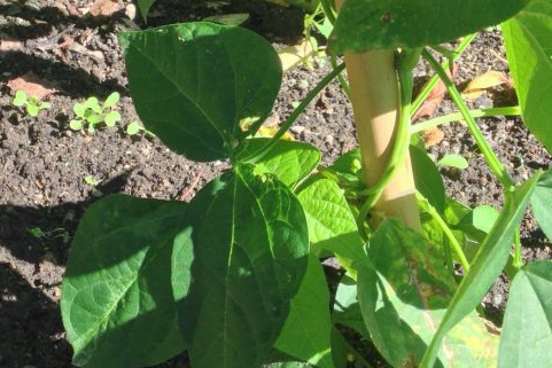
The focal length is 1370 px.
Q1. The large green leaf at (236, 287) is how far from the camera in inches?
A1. 21.4 inches.

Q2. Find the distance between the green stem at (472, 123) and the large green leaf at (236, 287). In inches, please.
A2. 4.4 inches.

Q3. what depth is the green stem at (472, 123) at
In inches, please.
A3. 21.2 inches.

